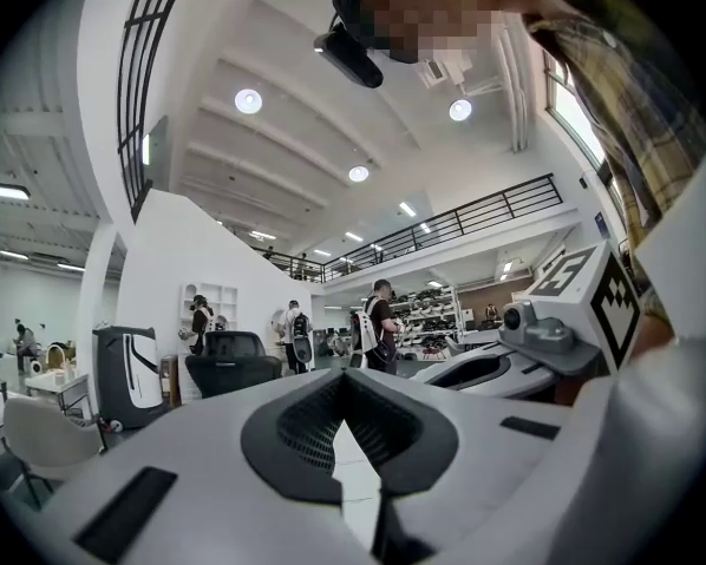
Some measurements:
the surface at (443, 184) z-depth (metres):
4.29
nearer of the surface at (319, 171) and the surface at (337, 201):
surface at (319, 171)
the surface at (279, 133) → the surface at (495, 190) length (metres):
5.67
